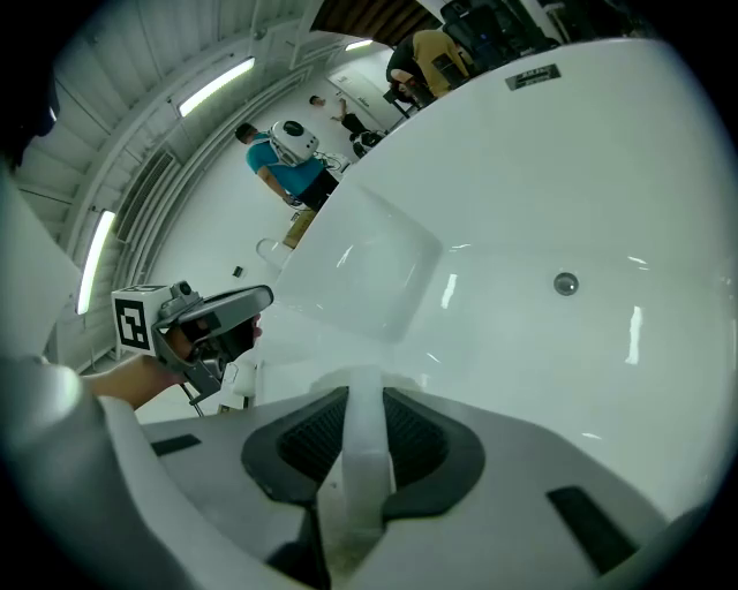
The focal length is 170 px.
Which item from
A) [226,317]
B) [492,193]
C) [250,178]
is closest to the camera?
[226,317]

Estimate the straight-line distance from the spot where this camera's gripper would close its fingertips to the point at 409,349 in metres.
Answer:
0.48

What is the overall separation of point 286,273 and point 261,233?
257.8 cm

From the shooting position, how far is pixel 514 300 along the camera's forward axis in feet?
1.26

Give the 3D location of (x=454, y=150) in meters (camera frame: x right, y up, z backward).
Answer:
(0.214, 0.393, -0.334)

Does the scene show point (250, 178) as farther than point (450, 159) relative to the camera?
Yes

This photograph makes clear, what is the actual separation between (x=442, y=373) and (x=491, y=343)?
155 millimetres

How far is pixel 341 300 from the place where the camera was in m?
0.65

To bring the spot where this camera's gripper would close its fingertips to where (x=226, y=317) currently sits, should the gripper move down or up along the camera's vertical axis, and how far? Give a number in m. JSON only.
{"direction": "up", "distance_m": 0.039}

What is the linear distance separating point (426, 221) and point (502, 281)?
14.24 inches

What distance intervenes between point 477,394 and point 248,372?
301.7cm

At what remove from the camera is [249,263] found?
2.48 meters

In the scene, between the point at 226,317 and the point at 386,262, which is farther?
the point at 386,262

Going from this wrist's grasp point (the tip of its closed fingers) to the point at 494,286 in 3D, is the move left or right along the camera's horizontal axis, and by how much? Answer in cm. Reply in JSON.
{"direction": "right", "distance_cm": 36.3}

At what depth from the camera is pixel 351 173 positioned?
625 mm

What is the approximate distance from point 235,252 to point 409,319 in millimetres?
3020

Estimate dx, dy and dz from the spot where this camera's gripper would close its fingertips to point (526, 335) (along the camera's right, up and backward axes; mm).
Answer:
(376, -22, -224)

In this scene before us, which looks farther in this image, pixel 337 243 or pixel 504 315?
pixel 337 243

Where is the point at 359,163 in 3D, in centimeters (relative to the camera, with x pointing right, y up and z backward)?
(-4.4, 54.3, -56.3)

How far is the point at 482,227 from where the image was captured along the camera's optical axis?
0.47m

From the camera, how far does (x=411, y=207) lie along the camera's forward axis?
61.3 centimetres

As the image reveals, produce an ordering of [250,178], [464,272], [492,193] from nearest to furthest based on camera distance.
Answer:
1. [492,193]
2. [464,272]
3. [250,178]

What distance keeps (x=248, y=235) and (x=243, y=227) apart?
155 millimetres

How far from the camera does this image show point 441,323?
0.52 m

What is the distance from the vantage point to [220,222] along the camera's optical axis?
2115 mm

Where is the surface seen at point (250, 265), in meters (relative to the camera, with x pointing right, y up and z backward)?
(-1.957, 0.632, -2.493)

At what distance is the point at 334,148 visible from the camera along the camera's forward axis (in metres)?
2.33
